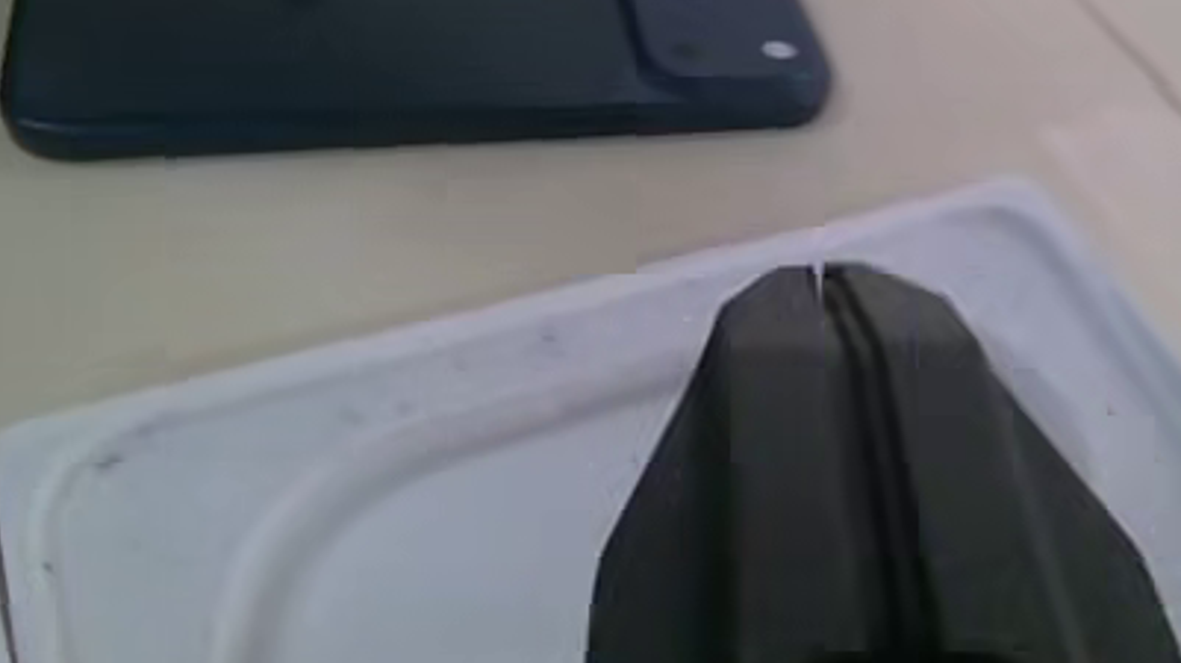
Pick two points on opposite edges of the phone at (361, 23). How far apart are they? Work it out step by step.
Real size ≈ 16.4 cm
Opposite edges: (13, 23), (808, 23)
Size in the image = 808 - 13 = 795 px
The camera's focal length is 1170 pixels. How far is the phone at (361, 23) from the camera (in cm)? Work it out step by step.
Distance from the camera = focal length · real size / size in the image = 1170 · 16.4 / 795 = 24.1 cm
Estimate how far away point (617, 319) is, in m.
0.21
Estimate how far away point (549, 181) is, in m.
0.23
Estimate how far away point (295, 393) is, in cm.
18.4
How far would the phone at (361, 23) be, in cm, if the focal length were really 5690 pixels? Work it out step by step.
Distance from the camera = focal length · real size / size in the image = 5690 · 16.4 / 795 = 117.4 cm
